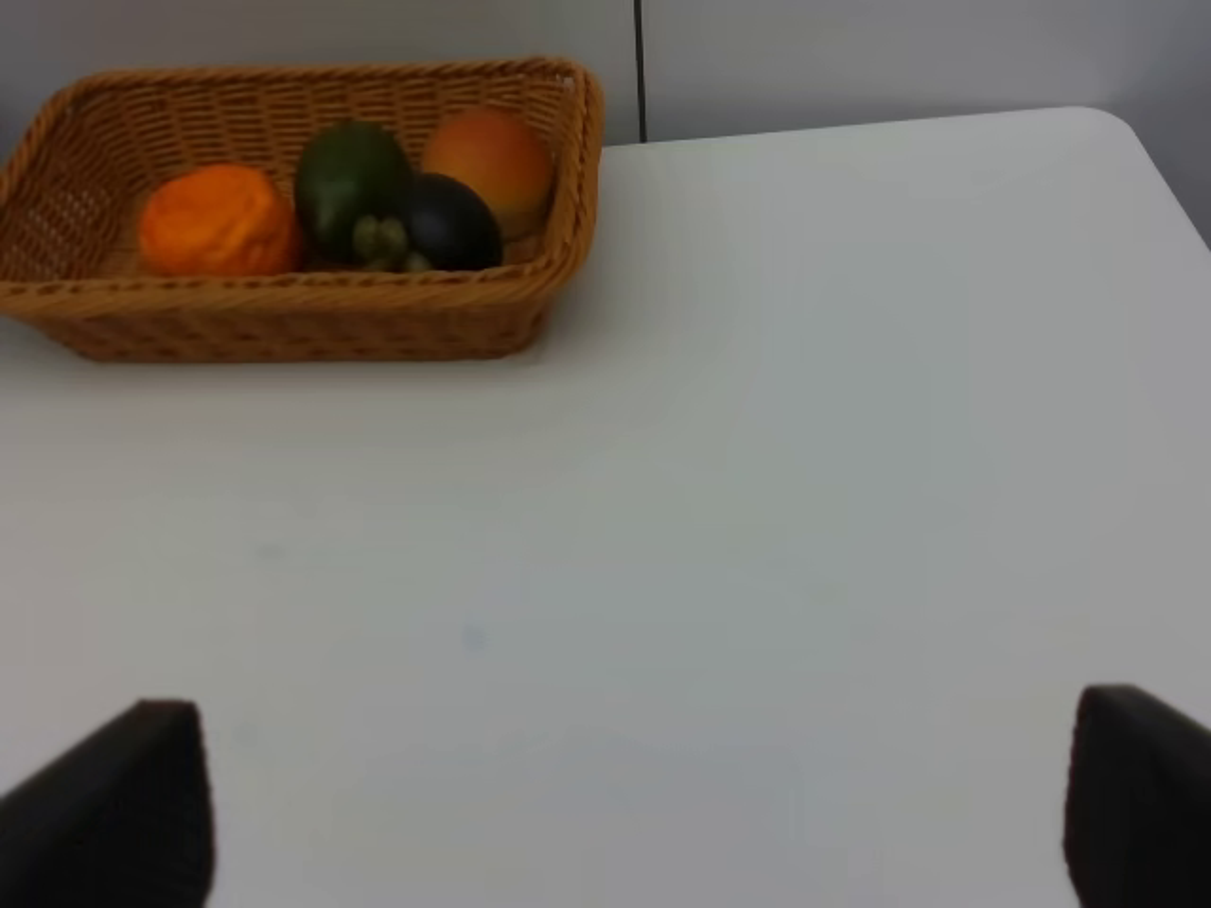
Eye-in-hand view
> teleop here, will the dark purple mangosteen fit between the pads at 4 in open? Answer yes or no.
yes
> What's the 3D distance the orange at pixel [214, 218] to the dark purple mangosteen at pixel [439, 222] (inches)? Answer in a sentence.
The straight-line distance between the orange and the dark purple mangosteen is 4.3 in.
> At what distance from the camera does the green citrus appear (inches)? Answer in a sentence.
The camera is separated from the green citrus by 22.0 in.
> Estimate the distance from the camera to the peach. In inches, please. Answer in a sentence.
Along the camera's viewing axis, the peach is 22.5 in out.
